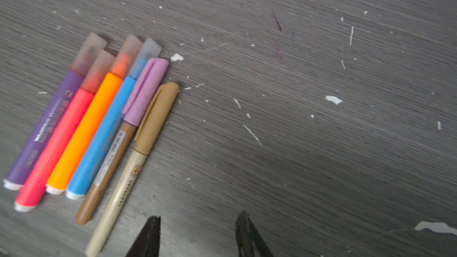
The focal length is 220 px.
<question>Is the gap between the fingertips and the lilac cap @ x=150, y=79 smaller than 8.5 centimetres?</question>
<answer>no</answer>
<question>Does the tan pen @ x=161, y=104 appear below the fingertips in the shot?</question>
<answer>no</answer>
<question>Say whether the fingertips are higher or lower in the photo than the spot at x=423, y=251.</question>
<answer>higher</answer>
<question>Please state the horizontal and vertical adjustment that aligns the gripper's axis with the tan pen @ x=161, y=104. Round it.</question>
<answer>3 centimetres to the left, 0 centimetres up</answer>
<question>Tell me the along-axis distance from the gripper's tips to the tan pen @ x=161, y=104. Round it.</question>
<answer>10 centimetres</answer>
